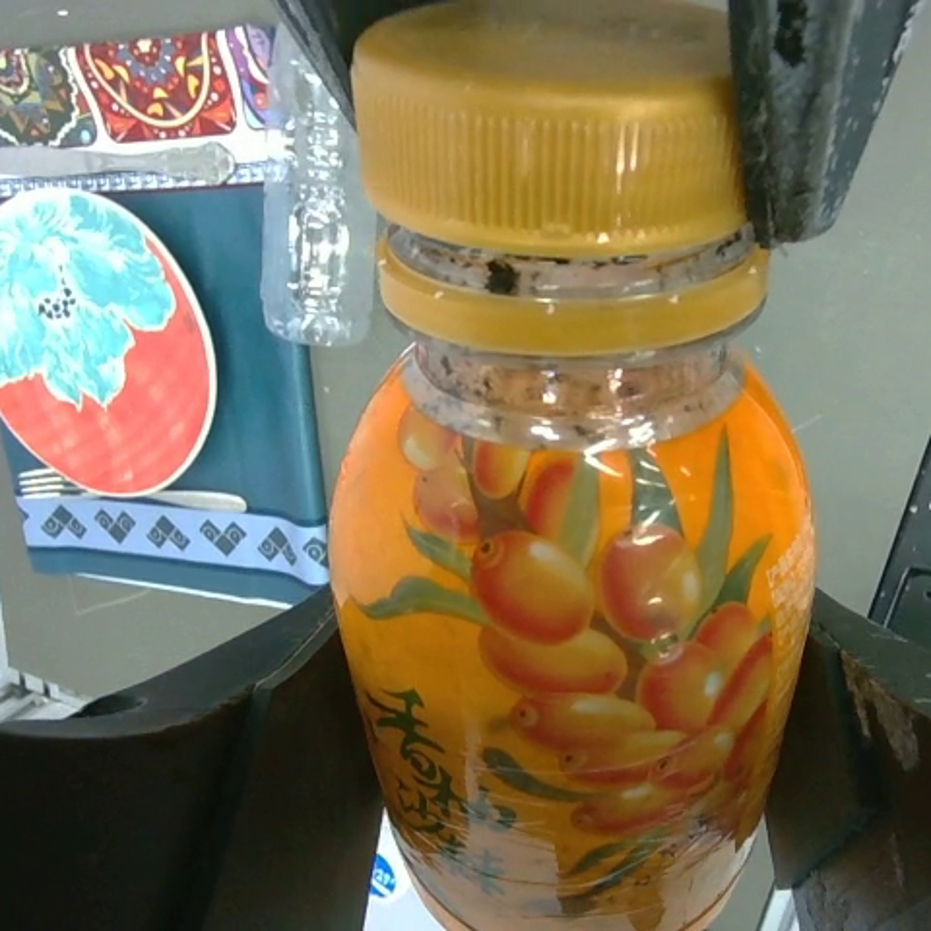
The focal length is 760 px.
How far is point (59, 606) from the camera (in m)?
0.67
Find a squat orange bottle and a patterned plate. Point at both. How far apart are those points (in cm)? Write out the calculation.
Squat orange bottle: at (573, 528), depth ≈ 7.0 cm
Patterned plate: at (90, 344), depth ≈ 54.8 cm
Offset across the image ≈ 36.2 cm
Depth offset = 54.8 − 7.0 = 47.8 cm
Distance = √(offset across the image² + depth offset²) = √(36.2² + 47.8²) = 60.0 cm
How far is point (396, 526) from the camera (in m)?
0.08
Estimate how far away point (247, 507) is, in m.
0.56
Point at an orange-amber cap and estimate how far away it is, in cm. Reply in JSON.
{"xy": [534, 127], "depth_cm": 5.6}
